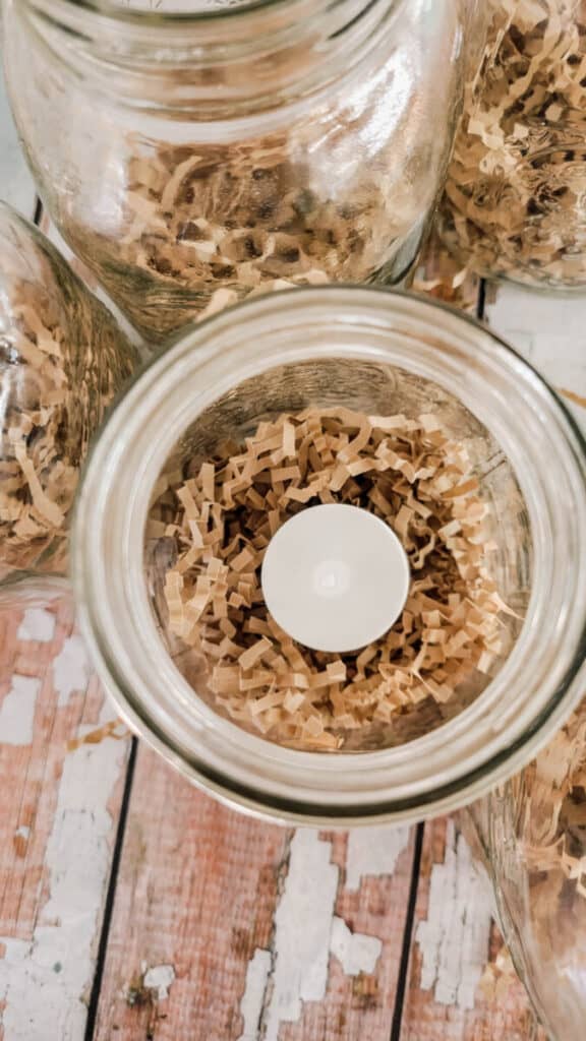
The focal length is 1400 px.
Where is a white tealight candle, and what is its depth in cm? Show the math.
Position in the image: (335, 577)
Edges: (301, 510), (369, 643)
Size in pixels = sqrt((369 - 301)**2 + (643 - 510)**2) = 149 px
Real size ~ 3.8 cm
Depth = focal length * real size / size in pixels = 1400 * 3.8 / 149 = 35.7 cm
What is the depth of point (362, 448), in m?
0.370
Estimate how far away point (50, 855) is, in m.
0.485
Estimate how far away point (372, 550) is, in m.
0.361
